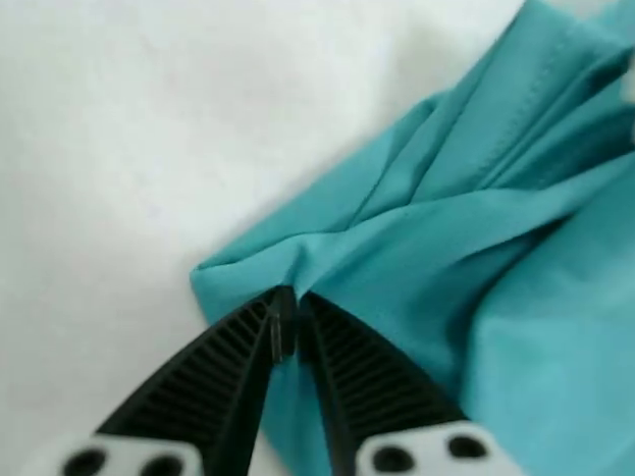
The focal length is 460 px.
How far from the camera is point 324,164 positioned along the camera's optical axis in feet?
0.42

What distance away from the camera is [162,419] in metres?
0.08

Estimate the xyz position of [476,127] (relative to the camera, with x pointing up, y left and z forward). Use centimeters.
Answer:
(2.9, -4.2, 12.1)

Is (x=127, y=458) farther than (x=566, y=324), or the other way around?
(x=566, y=324)

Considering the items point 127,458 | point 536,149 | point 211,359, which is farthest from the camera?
point 536,149

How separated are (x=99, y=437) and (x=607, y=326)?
0.13 m

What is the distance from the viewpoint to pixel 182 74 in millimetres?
123

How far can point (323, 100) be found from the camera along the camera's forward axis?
0.406 feet

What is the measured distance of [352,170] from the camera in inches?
4.96

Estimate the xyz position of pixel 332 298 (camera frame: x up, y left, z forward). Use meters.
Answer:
(-0.017, -0.004, 0.133)

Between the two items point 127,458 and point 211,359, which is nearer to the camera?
point 127,458

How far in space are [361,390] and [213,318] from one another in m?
0.06

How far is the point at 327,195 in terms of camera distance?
128mm

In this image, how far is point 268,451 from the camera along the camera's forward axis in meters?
0.15

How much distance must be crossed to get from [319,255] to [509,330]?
0.06 meters

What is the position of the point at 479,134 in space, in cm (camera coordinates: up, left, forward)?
(2.7, -4.2, 12.1)

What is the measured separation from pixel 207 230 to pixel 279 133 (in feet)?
0.11

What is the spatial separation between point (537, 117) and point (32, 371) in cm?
16.4

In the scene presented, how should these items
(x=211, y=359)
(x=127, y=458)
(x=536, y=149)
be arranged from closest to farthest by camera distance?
(x=127, y=458), (x=211, y=359), (x=536, y=149)

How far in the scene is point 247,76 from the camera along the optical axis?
12.3cm

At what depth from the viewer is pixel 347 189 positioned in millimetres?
127

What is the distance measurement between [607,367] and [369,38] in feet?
0.37
